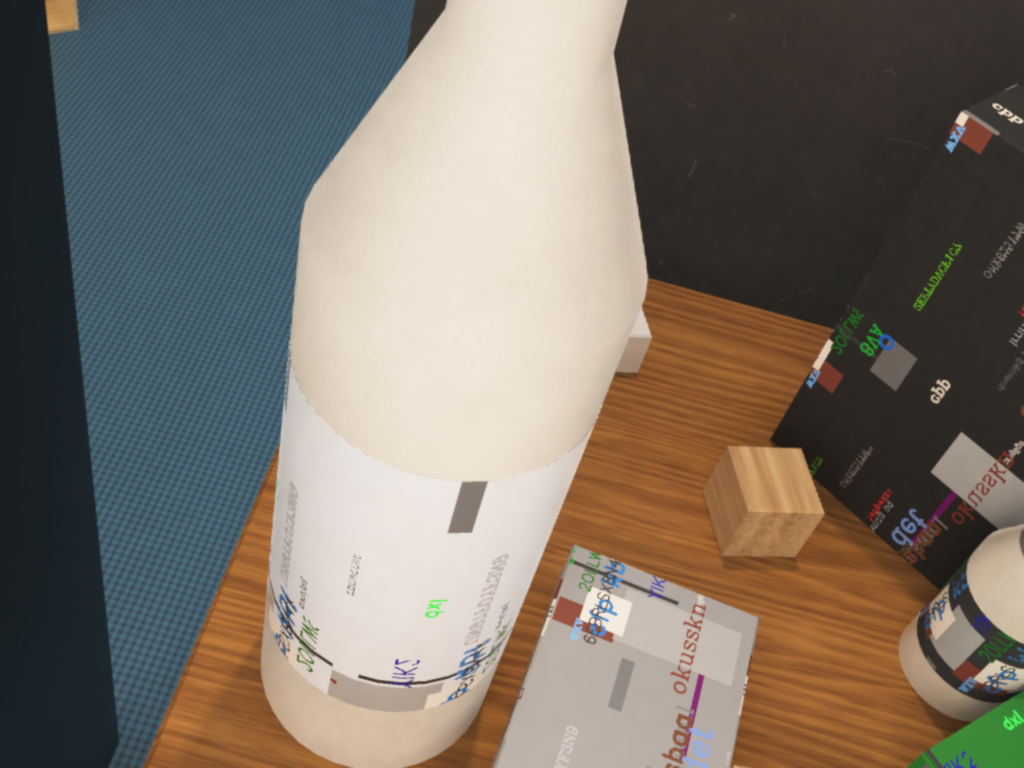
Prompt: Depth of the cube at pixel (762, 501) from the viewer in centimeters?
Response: approximately 42.3 centimetres

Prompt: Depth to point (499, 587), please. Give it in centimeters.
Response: approximately 29.2 centimetres

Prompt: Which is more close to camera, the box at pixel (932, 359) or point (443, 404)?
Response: point (443, 404)

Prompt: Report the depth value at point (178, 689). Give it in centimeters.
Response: approximately 36.2 centimetres

